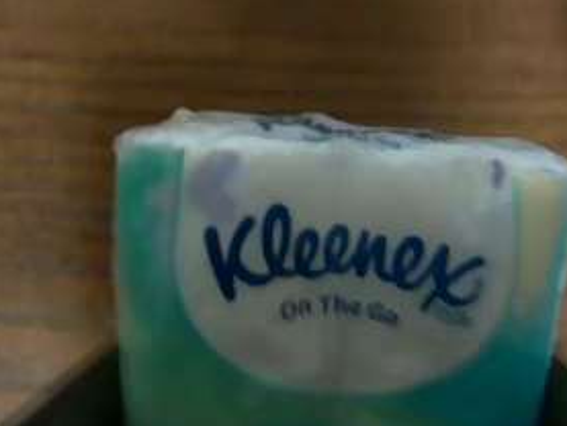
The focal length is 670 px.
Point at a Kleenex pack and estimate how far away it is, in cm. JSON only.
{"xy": [344, 252], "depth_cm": 7.3}
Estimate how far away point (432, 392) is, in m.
0.074
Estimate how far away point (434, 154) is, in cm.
7.4
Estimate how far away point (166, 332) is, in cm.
7.5
